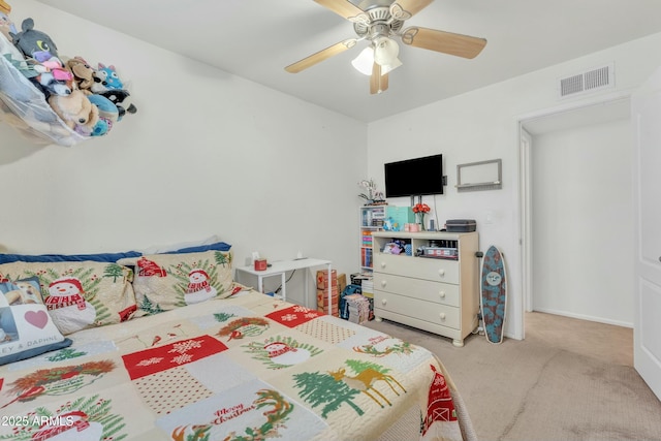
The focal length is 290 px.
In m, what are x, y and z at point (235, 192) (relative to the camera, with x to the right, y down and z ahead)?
(-0.87, -0.26, 2.62)

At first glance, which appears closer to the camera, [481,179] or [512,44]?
[512,44]

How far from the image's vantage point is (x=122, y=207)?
2008mm

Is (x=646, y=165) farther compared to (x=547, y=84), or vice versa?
(x=547, y=84)

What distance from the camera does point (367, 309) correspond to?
3270 millimetres

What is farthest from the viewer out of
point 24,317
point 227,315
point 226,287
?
point 226,287

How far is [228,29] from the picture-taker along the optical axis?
1978 mm

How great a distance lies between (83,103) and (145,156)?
823 millimetres

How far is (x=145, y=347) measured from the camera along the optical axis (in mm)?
1265

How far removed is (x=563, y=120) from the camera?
9.90ft

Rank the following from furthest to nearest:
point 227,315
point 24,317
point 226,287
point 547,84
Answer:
1. point 547,84
2. point 226,287
3. point 227,315
4. point 24,317

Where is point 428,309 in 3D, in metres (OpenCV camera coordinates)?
(0.95, 0.87, 2.79)

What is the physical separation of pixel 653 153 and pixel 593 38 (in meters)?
0.95

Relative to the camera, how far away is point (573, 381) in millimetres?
2018

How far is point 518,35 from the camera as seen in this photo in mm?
2051

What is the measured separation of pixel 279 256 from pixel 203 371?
192 cm

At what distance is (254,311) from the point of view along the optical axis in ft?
5.56

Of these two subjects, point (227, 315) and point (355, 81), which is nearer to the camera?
point (227, 315)

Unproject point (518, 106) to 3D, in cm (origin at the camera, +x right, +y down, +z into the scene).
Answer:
(177, -107, 270)

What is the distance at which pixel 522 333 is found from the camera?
2.73 metres

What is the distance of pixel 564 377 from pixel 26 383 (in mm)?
2998

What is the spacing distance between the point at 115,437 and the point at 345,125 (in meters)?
3.52

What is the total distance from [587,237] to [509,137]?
1640 mm
